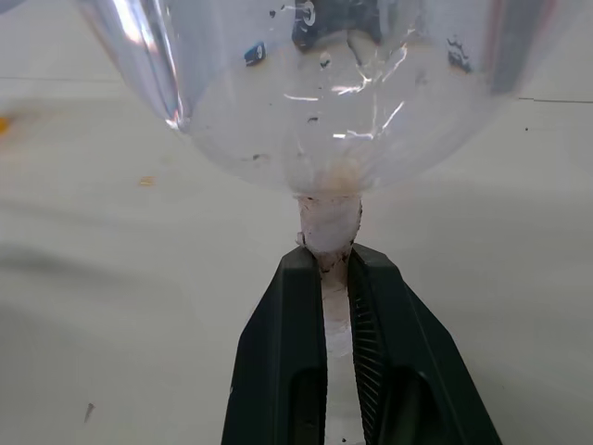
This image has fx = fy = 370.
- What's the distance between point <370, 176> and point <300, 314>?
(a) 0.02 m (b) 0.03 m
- b
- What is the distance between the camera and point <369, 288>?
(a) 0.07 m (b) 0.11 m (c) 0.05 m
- a
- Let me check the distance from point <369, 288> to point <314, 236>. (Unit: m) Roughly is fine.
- 0.02 m.
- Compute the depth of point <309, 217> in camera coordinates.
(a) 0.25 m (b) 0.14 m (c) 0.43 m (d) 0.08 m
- d
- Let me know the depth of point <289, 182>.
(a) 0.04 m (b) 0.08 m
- b
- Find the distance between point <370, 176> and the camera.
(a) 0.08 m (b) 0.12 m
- a
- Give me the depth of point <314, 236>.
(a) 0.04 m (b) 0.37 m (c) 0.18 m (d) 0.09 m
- d
